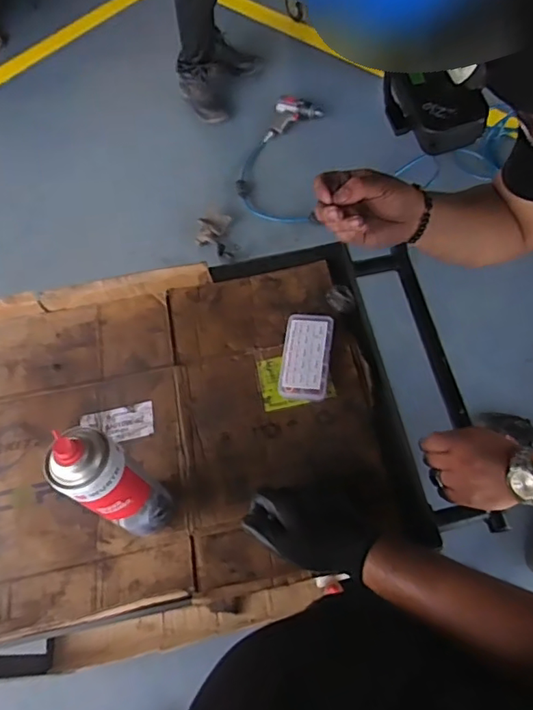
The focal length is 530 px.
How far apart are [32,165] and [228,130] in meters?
0.90

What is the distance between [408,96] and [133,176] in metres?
2.20

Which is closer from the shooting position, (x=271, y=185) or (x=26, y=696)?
(x=26, y=696)

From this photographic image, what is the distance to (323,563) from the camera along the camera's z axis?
22.33 inches

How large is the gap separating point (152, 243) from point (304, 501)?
5.862 ft

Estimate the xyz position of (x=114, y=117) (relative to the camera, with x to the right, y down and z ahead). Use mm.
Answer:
(-680, -1072, 2477)

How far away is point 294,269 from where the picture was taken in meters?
0.83

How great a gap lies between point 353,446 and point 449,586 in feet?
0.78

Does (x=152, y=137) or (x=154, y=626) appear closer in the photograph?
(x=154, y=626)

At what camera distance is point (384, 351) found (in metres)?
0.79

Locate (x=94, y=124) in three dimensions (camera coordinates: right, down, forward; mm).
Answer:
(-776, -1047, 2497)

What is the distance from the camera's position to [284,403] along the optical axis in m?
0.73

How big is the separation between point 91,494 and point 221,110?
7.129 ft

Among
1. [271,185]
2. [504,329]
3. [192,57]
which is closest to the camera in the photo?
[504,329]

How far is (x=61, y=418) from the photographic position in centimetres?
76.2

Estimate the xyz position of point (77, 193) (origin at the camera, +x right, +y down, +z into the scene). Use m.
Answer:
(-0.815, -0.700, 2.396)

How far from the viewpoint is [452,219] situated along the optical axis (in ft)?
2.55

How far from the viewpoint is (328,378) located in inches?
28.95

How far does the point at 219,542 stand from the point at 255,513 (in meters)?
0.07

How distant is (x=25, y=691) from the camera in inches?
52.30

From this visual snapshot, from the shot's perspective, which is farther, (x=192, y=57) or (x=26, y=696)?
(x=192, y=57)

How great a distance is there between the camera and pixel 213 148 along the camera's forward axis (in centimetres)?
232.3

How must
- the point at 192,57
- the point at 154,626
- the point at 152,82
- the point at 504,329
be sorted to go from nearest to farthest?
the point at 154,626 → the point at 504,329 → the point at 192,57 → the point at 152,82
